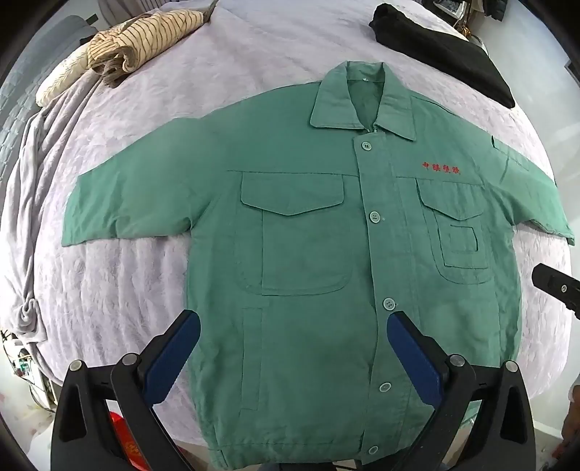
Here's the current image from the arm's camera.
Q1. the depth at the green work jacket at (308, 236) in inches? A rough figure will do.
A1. The green work jacket at (308, 236) appears at a camera distance of 10 inches.

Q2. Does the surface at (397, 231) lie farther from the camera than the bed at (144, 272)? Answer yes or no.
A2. no

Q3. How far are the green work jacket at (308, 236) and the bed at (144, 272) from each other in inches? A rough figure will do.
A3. The real-world distance between the green work jacket at (308, 236) and the bed at (144, 272) is approximately 10 inches.

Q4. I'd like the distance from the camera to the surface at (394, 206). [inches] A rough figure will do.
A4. In camera coordinates, the surface at (394, 206) has a depth of 10 inches.

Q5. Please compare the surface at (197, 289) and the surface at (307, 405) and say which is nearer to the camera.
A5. Weighing the surface at (197, 289) against the surface at (307, 405) for camera distance, the nearer is the surface at (307, 405).

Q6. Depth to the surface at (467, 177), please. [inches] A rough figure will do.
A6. The image puts the surface at (467, 177) at a depth of 11 inches.

